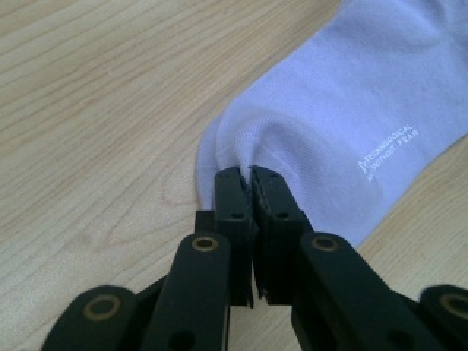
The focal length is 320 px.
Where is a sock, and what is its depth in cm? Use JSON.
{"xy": [402, 75], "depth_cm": 16.0}
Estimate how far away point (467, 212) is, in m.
0.15
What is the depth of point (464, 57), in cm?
16.8
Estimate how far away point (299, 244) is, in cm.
7.2
